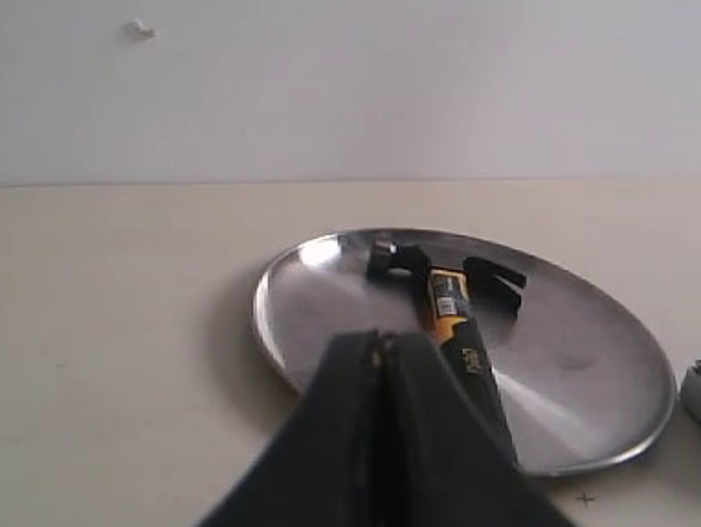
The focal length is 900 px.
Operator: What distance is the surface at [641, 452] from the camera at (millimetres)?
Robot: 500 millimetres
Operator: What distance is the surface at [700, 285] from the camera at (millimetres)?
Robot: 700 millimetres
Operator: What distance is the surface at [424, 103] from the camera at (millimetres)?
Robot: 773 millimetres
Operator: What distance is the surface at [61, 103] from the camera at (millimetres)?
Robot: 660 millimetres
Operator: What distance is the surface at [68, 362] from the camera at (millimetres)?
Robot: 500 millimetres
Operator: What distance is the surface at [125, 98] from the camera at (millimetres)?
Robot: 675 millimetres
